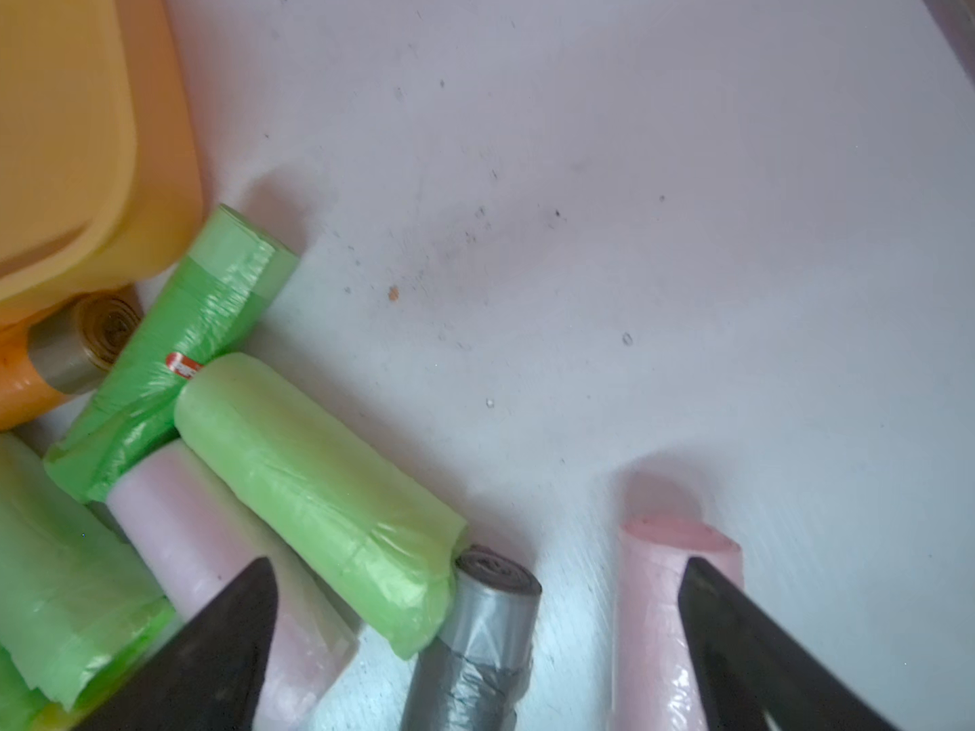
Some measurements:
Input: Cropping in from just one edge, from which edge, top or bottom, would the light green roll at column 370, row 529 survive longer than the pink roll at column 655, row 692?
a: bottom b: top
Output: a
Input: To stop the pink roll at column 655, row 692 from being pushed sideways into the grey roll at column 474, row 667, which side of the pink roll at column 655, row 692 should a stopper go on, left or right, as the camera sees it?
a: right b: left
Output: b
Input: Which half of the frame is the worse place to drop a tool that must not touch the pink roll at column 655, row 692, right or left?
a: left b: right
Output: b
